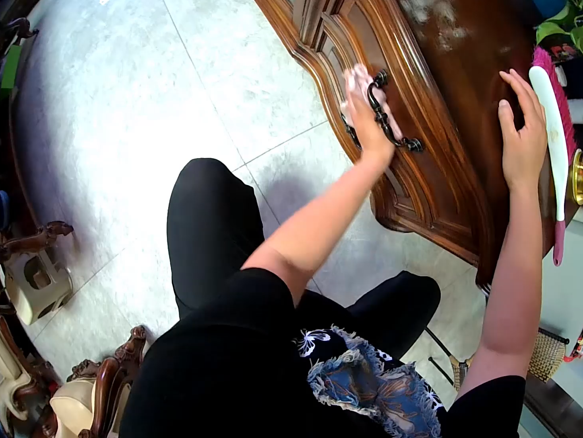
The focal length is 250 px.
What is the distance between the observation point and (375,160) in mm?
361

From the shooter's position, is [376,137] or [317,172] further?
[317,172]

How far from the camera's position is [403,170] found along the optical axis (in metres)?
0.45

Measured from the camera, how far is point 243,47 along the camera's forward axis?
61.2cm

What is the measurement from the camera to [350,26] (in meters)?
0.32

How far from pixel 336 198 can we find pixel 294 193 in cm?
37.9

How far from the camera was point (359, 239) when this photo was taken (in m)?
0.77

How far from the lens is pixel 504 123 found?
0.619 feet

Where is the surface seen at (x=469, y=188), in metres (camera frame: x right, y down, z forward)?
(0.216, -0.039, 0.239)

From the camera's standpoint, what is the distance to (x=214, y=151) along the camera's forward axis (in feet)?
2.24

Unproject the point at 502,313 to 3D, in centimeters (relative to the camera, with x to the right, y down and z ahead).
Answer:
(27.5, 12.6, 21.2)

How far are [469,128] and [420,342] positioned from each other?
107.6cm

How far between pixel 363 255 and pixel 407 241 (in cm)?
17.5

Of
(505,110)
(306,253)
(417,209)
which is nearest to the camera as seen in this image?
(505,110)

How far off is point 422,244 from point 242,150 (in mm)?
703

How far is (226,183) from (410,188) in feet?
1.19

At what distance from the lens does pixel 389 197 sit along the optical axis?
0.62 m

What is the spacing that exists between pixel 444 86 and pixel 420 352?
1.17 m

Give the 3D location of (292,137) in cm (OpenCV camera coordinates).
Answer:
(0.0, -23.9, 69.4)

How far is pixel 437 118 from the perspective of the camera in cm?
21.5

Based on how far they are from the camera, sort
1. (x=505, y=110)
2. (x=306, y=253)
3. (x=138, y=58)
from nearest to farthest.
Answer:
(x=505, y=110) → (x=306, y=253) → (x=138, y=58)

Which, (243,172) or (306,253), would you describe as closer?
(306,253)

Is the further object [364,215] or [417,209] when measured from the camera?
[364,215]
